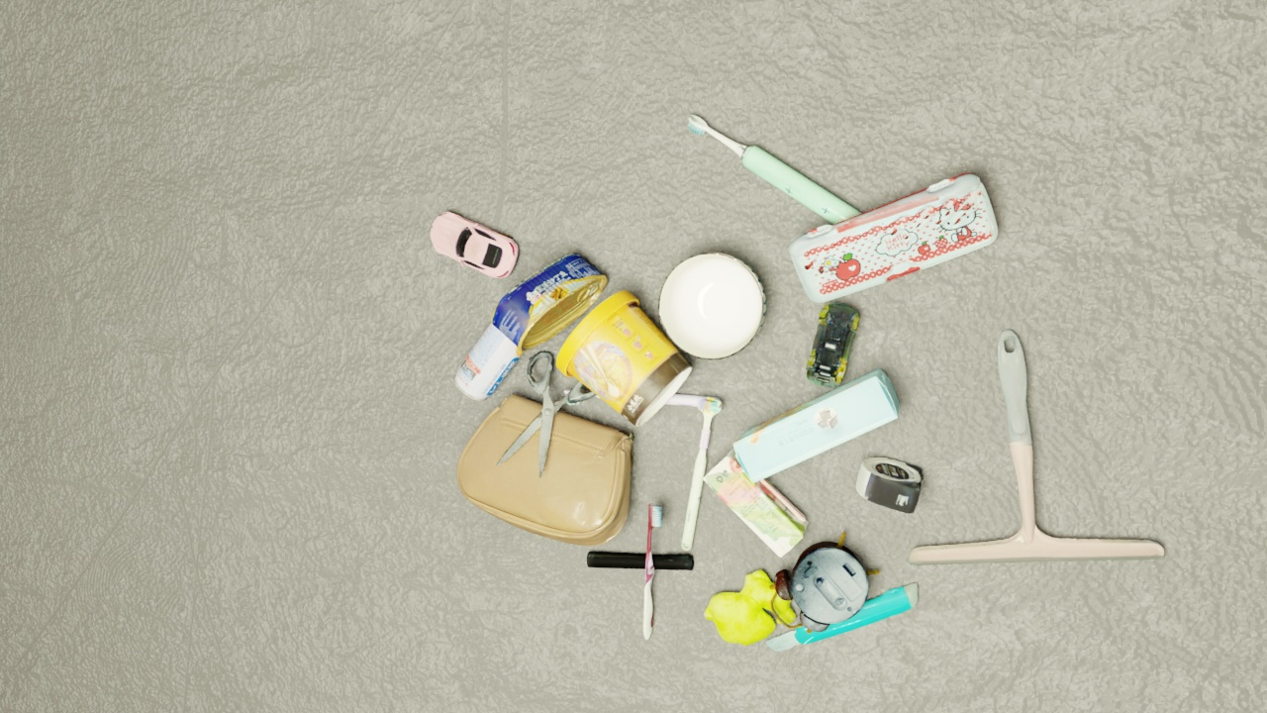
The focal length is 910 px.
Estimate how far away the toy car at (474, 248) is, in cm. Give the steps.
Opposite edges: (431, 225), (516, 263)
Actual size ≈ 11.3 cm
Size in the image = √((516 - 431)² + (263 - 225)²) = 93 px
Distance = focal length · actual size / size in the image = 910 · 11.3 / 93 = 110.6 cm
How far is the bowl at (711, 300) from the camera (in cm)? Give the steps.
Opposite edges: (658, 307), (765, 307)
Actual size ≈ 11.8 cm
Size in the image = 765 - 658 = 107 px
Distance = focal length · actual size / size in the image = 910 · 11.8 / 107 = 100.4 cm
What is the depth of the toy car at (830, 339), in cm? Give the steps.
Opposite edges: (843, 302), (822, 386)
Actual size ≈ 9.3 cm
Size in the image = √((843 - 822)² + (386 - 302)²) = 87 px
Distance = focal length · actual size / size in the image = 910 · 9.3 / 87 = 97.3 cm
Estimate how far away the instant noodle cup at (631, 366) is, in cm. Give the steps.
Opposite edges: (582, 319), (666, 402)
Actual size ≈ 13.2 cm
Size in the image = √((666 - 582)² + (402 - 319)²) = 118 px
Distance = focal length · actual size / size in the image = 910 · 13.2 / 118 = 101.8 cm
